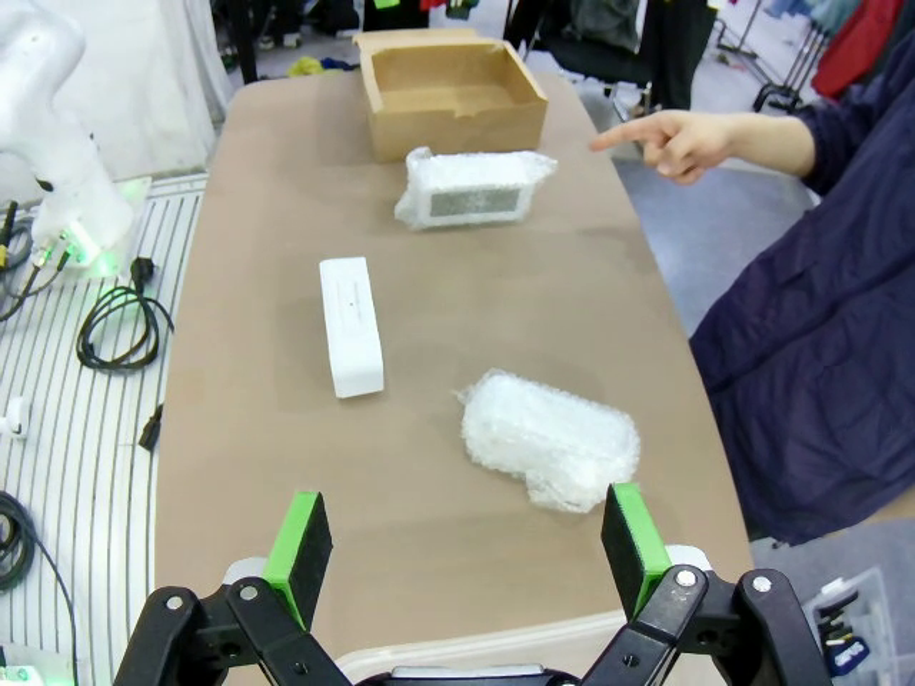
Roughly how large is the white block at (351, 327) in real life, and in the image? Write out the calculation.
Physical size ~ 13.6 cm
Opposite edges: (342, 259), (360, 394)
Size in the image = sqrt((360 - 342)**2 + (394 - 259)**2) = 136 px
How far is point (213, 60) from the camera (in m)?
1.781
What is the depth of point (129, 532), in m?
0.540
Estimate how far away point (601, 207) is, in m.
0.683
